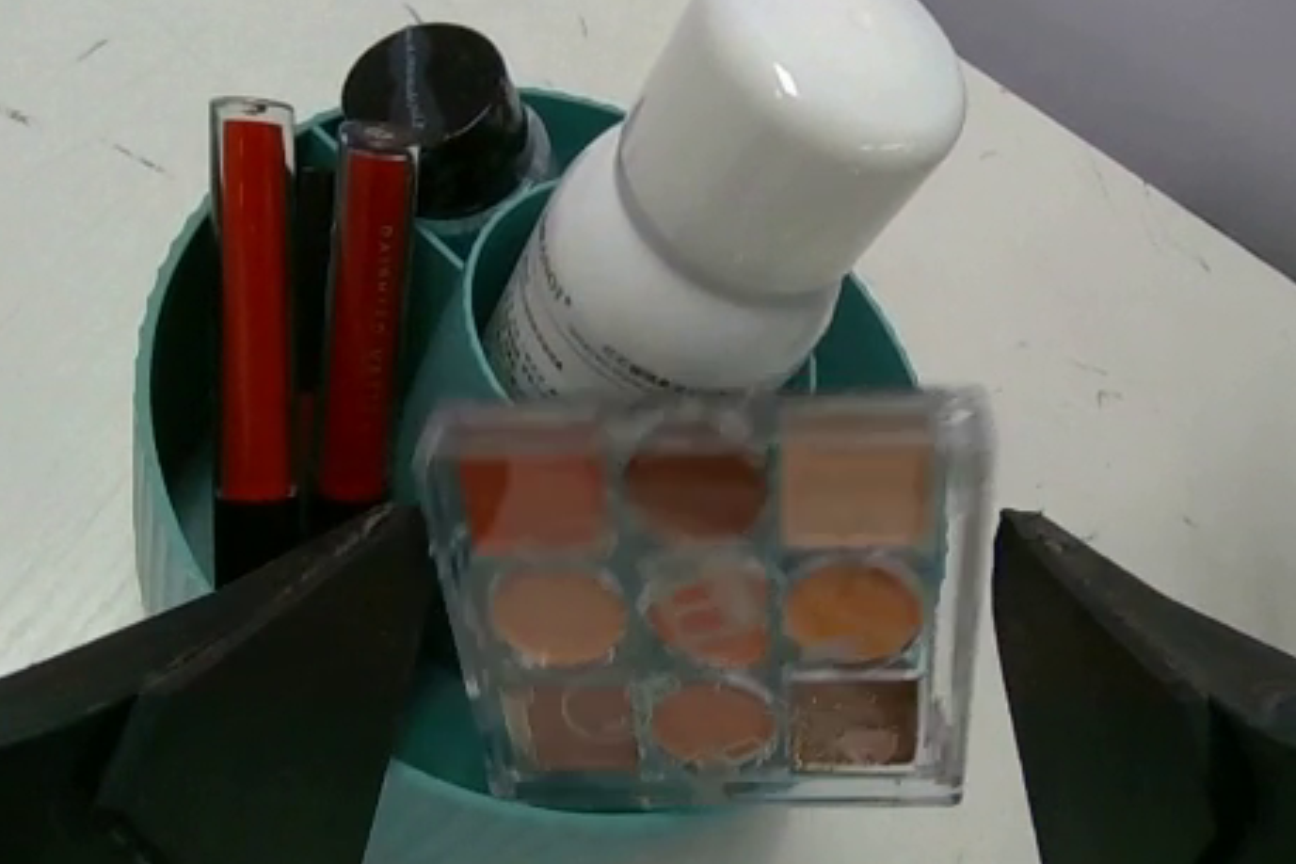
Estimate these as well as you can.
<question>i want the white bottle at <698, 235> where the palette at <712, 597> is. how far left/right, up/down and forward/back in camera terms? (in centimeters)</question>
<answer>right 0.2, down 4.5 and forward 0.1</answer>
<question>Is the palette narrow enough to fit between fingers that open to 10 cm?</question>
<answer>yes</answer>
